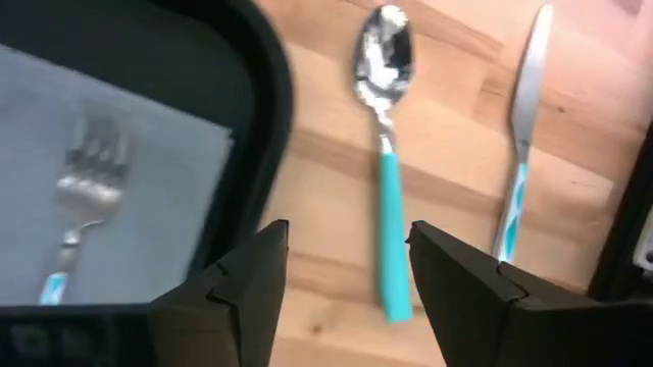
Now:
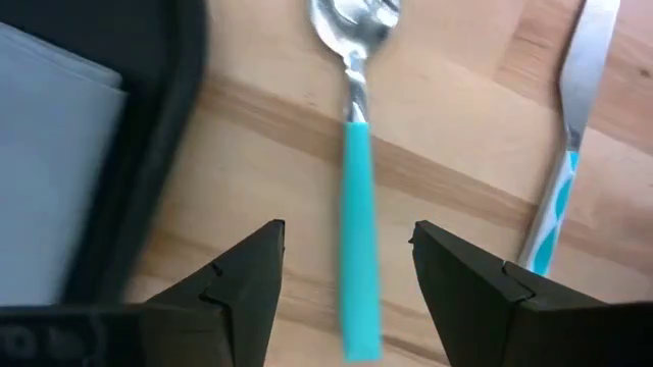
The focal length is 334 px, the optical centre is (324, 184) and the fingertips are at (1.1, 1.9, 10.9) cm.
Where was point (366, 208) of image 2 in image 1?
[397, 213]
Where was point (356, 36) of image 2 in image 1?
[383, 94]
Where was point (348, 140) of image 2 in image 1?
[383, 166]
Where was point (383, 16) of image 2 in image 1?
[402, 81]
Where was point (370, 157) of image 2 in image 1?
[399, 177]
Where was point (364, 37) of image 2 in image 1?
[388, 94]
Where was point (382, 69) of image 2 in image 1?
[401, 115]
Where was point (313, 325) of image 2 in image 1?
[362, 301]
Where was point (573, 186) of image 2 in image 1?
[526, 187]
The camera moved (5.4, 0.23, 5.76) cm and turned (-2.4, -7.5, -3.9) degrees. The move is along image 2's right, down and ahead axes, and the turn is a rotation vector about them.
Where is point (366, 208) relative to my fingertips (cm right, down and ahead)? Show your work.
Same point in image 1: (397, 213)
Lens distortion: small
Corrected for the turn = (397, 213) rotated by (2.4, 7.5, 3.9) degrees = (442, 206)
Parallax in x = 442 - 366 = 76 px
Pixels from centre = 442 - 324 = 118 px
Depth = (focal length · move right - pixels from centre · move ahead) / parallax = (334 · 5.4 - 118 · 5.76) / 76 = (1803.6 - 679.68) / 76 = 1123.92 / 76 = 14.8 cm
Right of the camera = (x - centre x) · depth / focal length = (366 - 324) · 14.8 / 334 = 1.9 cm
Down from the camera = (y - centre y) · depth / focal length = (208 - 184) · 14.8 / 334 = 1.1 cm
Offset = (right, down, depth) - fingertips = (1.9, 1.1, 14.8) - (1.1, 1.9, 10.9) = (0.8, -0.8, 3.9) cm
If I closed now, would that point be between the fingertips? no
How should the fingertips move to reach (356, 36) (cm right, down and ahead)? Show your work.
Same point in image 1: (383, 94)
Lens distortion: small
Corrected for the turn = (383, 94) rotated by (2.4, 7.5, 3.9) degrees = (437, 81)
Parallax in x = 437 - 356 = 81 px
Pixels from centre = 437 - 324 = 113 px
Depth = (focal length · move right - pixels from centre · move ahead) / parallax = (334 · 5.4 - 113 · 5.76) / 81 = (1803.6 - 650.88) / 81 = 1152.72 / 81 = 14.2 cm
Right of the camera = (x - centre x) · depth / focal length = (356 - 324) · 14.2 / 334 = 1.4 cm
Down from the camera = (y - centre y) · depth / focal length = (36 - 184) · 14.2 / 334 = -6.3 cm
Offset = (right, down, depth) - fingertips = (1.4, -6.3, 14.2) - (1.1, 1.9, 10.9) = (0.3, -8.2, 3.3) cm
If I closed now, would that point be between the fingertips? no
